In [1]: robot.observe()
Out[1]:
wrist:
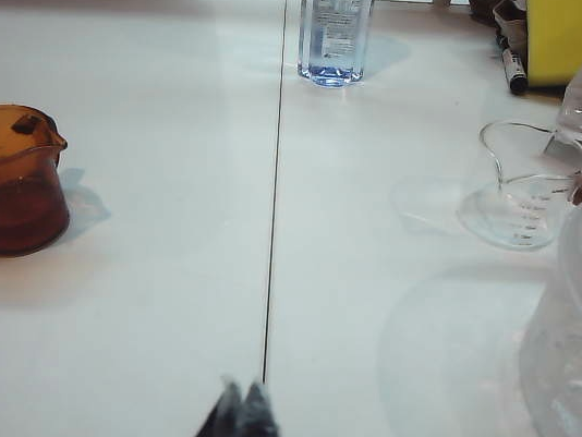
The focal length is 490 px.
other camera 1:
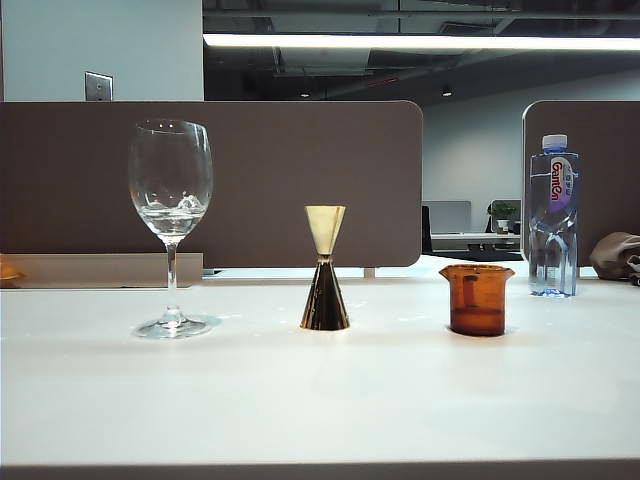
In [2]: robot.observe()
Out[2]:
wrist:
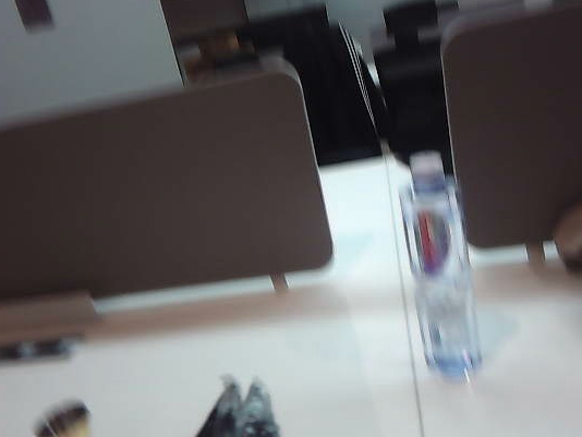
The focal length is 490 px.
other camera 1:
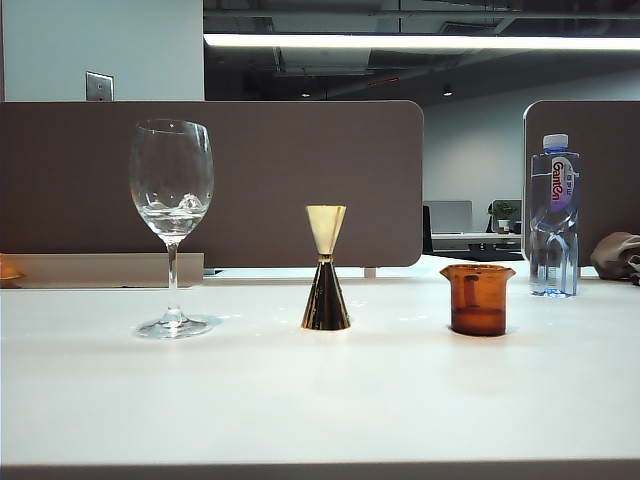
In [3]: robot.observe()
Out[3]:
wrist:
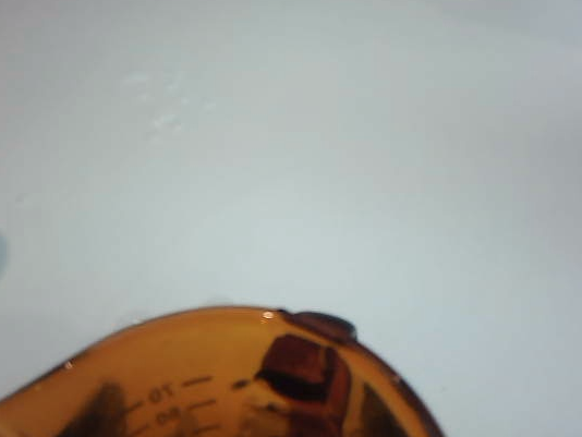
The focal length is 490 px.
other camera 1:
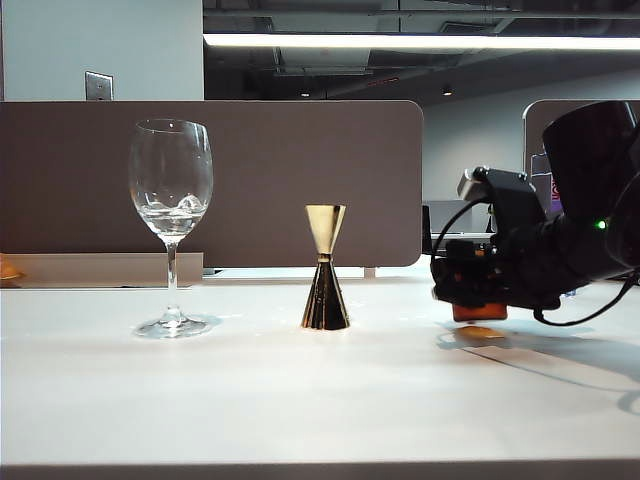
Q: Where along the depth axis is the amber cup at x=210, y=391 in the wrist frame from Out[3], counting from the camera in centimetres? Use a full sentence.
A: From the lens, the amber cup at x=210, y=391 in the wrist frame from Out[3] is about 7.8 cm away.
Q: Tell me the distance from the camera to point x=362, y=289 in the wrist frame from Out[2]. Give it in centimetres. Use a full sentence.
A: The camera depth at point x=362, y=289 in the wrist frame from Out[2] is 78.3 cm.
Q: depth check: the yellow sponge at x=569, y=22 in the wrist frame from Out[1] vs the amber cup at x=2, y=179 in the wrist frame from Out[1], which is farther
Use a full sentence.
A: Of the pair the yellow sponge at x=569, y=22 in the wrist frame from Out[1] and the amber cup at x=2, y=179 in the wrist frame from Out[1], the one farther out is the yellow sponge.
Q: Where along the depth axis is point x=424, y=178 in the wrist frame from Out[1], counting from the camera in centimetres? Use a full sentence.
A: Point x=424, y=178 in the wrist frame from Out[1] has a depth from the camera of 34.3 cm.
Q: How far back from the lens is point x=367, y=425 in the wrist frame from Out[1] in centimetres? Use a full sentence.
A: Point x=367, y=425 in the wrist frame from Out[1] has a depth from the camera of 20.7 cm.
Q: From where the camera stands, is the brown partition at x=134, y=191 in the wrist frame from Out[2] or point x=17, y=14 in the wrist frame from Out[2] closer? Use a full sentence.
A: When the brown partition at x=134, y=191 in the wrist frame from Out[2] and point x=17, y=14 in the wrist frame from Out[2] are compared by distance to the camera, the closer is the brown partition at x=134, y=191 in the wrist frame from Out[2].
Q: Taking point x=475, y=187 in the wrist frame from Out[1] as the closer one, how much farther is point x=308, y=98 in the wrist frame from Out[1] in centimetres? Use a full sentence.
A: From the viewpoint, point x=308, y=98 in the wrist frame from Out[1] is farther than point x=475, y=187 in the wrist frame from Out[1] by approximately 8.6 cm.
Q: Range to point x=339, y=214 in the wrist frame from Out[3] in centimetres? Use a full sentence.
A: Measured from the camera, point x=339, y=214 in the wrist frame from Out[3] is 17.2 cm away.
